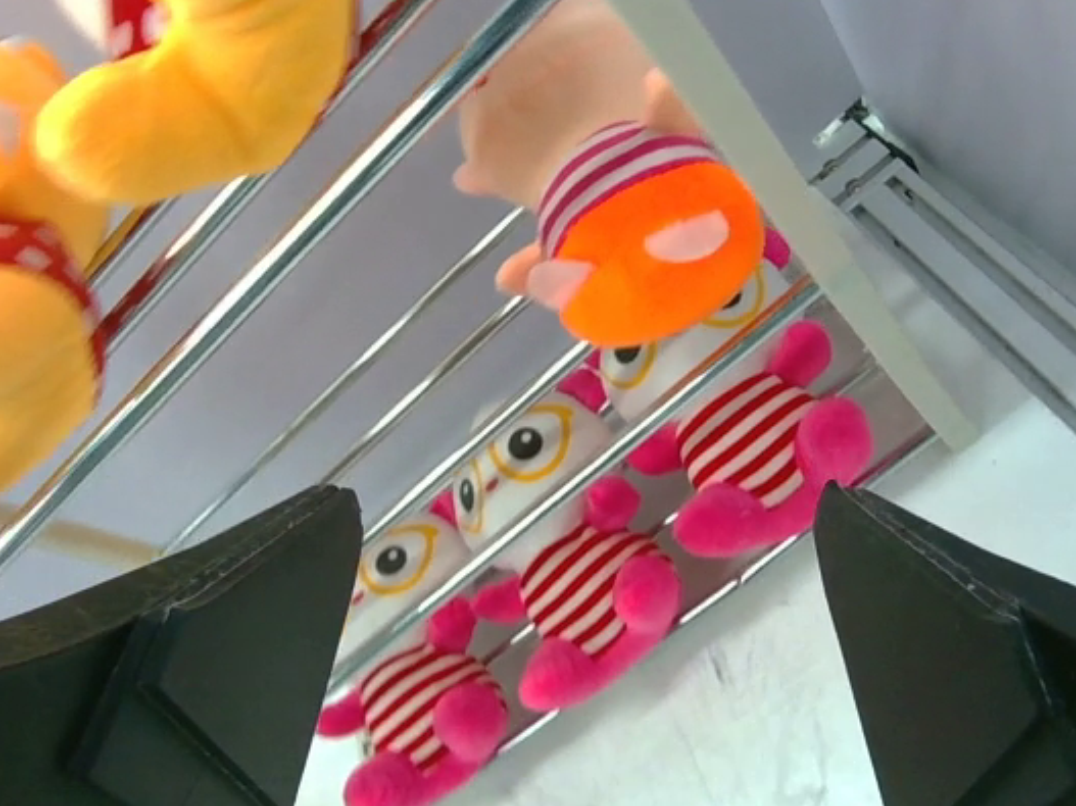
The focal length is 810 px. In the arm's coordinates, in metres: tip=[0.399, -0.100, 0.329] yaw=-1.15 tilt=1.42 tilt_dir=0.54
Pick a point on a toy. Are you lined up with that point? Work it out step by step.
Toy: at (221, 7)
Going straight down, the gripper lands at: (995, 704)
Gap right in the picture ≈ -0.053 m
Gap up in the picture ≈ 0.111 m
Picture right, in the arm's axes = (cos(yaw), sin(yaw)) = (cos(-1.15), sin(-1.15)) = (0.408, -0.913)
Picture up, in the arm's axes = (-sin(yaw), cos(yaw)) = (0.913, 0.408)
Move = gap right × picture right + gap up × picture up = -0.053 × (0.408, -0.913) + 0.111 × (0.913, 0.408) = (0.080, 0.094) m
Target = tip + move = (0.399, -0.100) + (0.080, 0.094) = (0.479, -0.006) m
Length of the move = √(0.080² + 0.094²) = 0.123 m
Lined up (within 0.02 m)? 0.123 ≥ 0.02, so no
